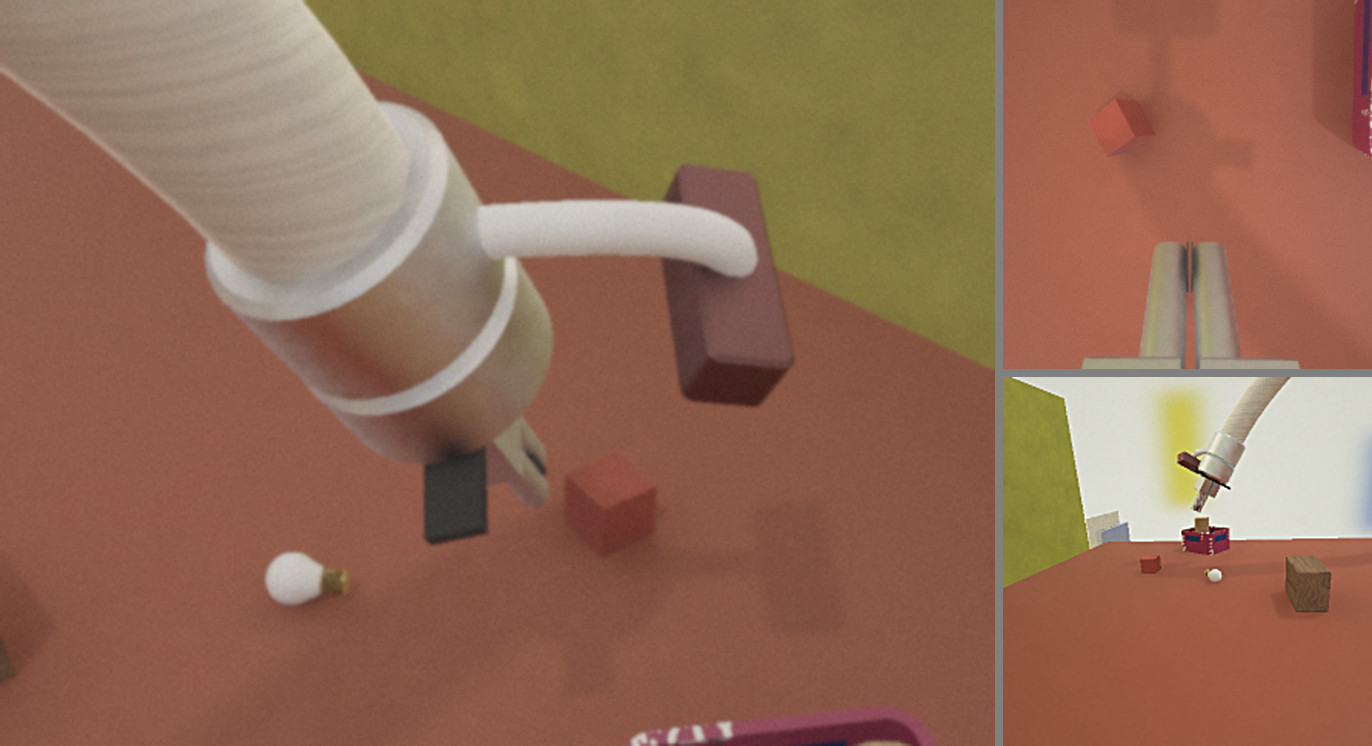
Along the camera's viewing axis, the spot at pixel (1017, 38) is 10.9 in out.
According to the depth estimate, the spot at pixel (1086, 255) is 11.9 in from the camera.
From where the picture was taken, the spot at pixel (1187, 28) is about 8.3 in away.
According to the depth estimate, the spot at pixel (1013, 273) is 14.2 in from the camera.
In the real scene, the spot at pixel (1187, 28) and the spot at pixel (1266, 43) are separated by 2.4 in, point to point.
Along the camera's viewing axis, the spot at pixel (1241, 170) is 8.5 in out.
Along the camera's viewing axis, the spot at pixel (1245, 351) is 9.8 in out.
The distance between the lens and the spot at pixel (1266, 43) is 7.6 in.
